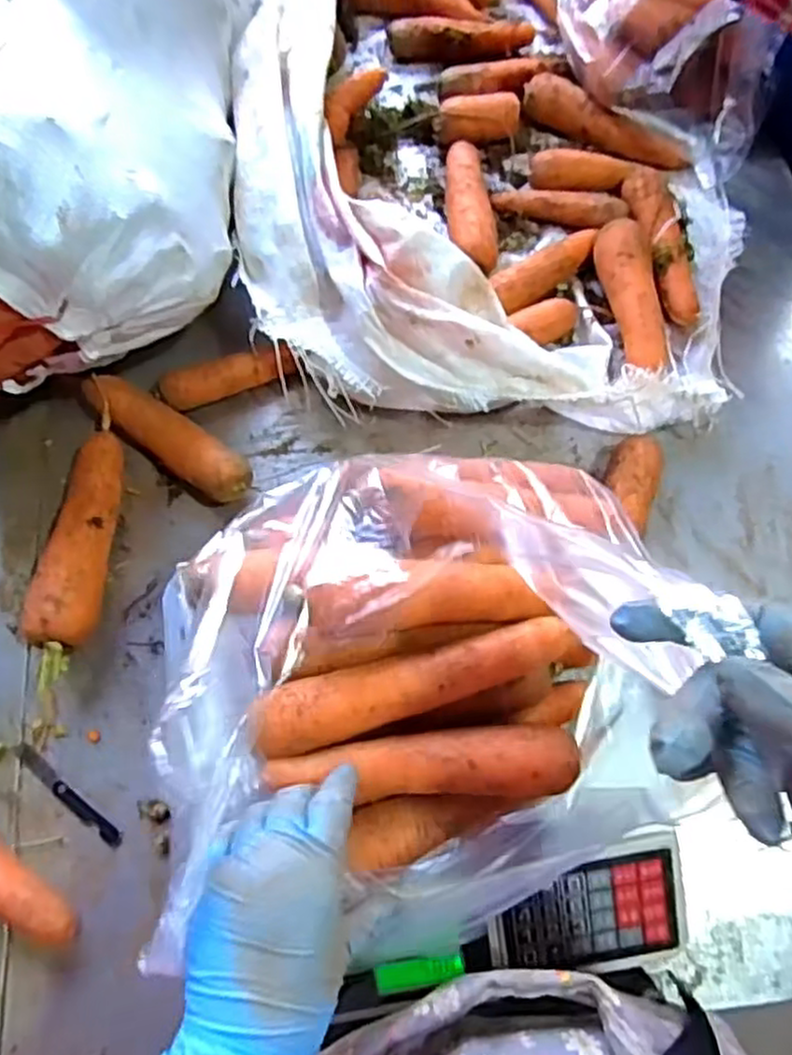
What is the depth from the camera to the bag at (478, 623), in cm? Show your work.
Opposite edges: (165, 642), (755, 642)
Physical size across the view ≈ 33.6 cm
Size in pixels = 755 - 165 = 590 px
Focal length ≈ 730 px
Depth = focal length · physical size / size in pixels = 730 · 33.6 / 590 = 41.6 cm
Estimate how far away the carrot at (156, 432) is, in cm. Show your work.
Opposite edges: (88, 379), (245, 494)
Physical size across the view ≈ 17.8 cm
Size in pixels = √((245 - 88)² + (494 - 379)²) = 195 px
Depth = focal length · physical size / size in pixels = 730 · 17.8 / 195 = 66.6 cm
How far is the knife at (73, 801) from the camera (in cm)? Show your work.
Opposite edges: (16, 746), (120, 845)
Physical size across the view ≈ 11.3 cm
Size in pixels = √((120 - 16)² + (845 - 746)²) = 144 px
Depth = focal length · physical size / size in pixels = 730 · 11.3 / 144 = 57.3 cm
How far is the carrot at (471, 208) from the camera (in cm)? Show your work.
Opposite edges: (463, 141), (487, 275)
Physical size across the view ≈ 14.3 cm
Size in pixels = √((487 - 463)² + (275 - 141)²) = 136 px
Depth = focal length · physical size / size in pixels = 730 · 14.3 / 136 = 76.8 cm
